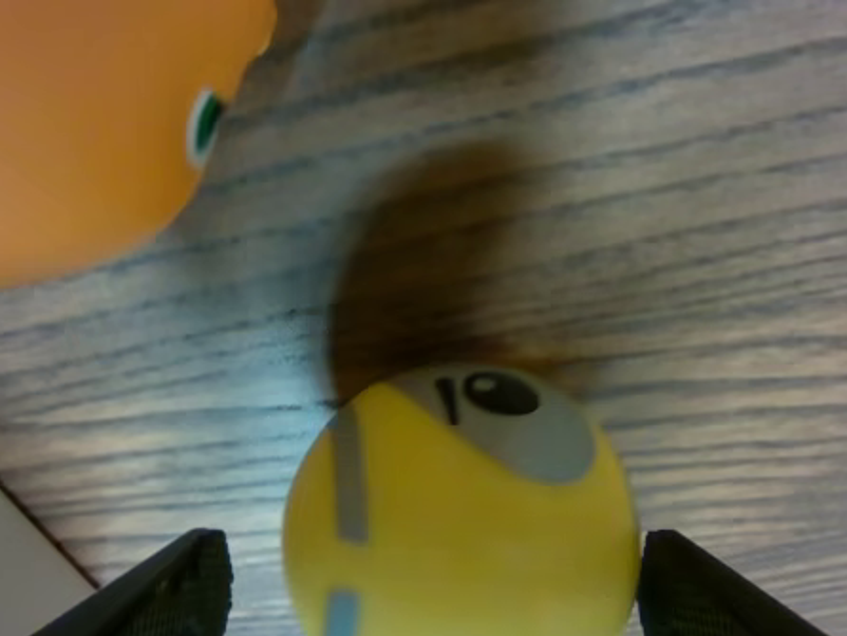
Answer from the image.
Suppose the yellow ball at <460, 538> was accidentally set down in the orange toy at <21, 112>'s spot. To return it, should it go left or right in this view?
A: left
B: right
B: right
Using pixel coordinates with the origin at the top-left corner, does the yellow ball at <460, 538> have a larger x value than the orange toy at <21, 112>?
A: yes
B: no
A: yes
